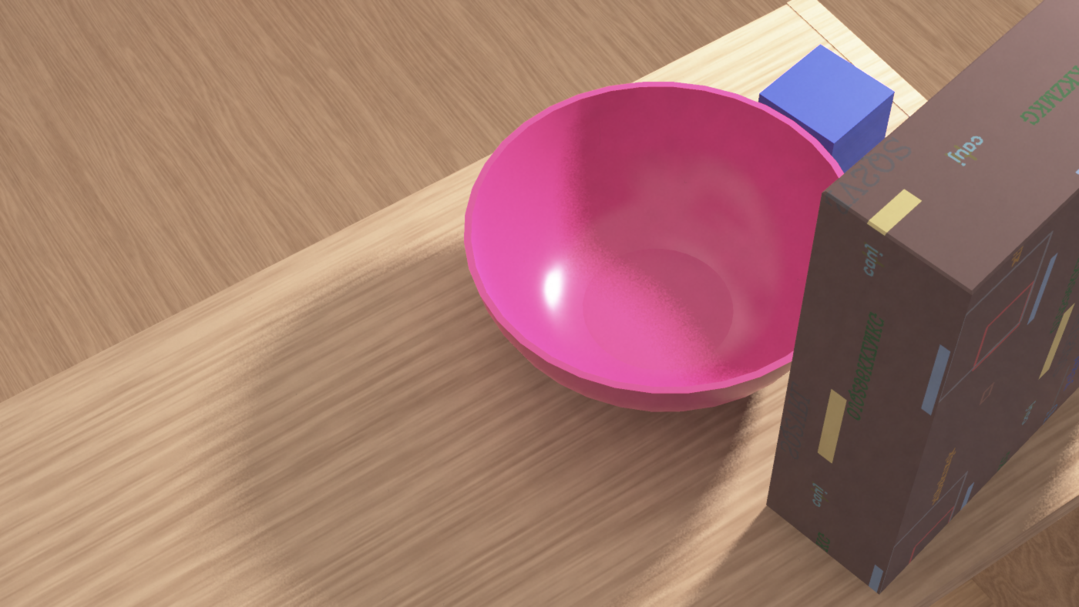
Need depth of pixel [614, 178] from the camera.
Somewhere near 30.4 inches.

How far from pixel [837, 300] is the bowl at [650, 242]?
It comes to 8.2 inches.

how far away is the bowl at [650, 242] from the camera in this shot
About 30.4 inches from the camera.

Quick one: depth of pixel [837, 300]?
About 22.4 inches from the camera.

depth of pixel [898, 161]
It's roughly 21.5 inches from the lens.

How much farther off is pixel [93, 189] than pixel [1000, 68]?
Roughly 77.1 inches.

How far away from the viewer does pixel [191, 606] sit?
26.5 inches.

what is distance of pixel [721, 499] to the camera
It's 27.5 inches away.

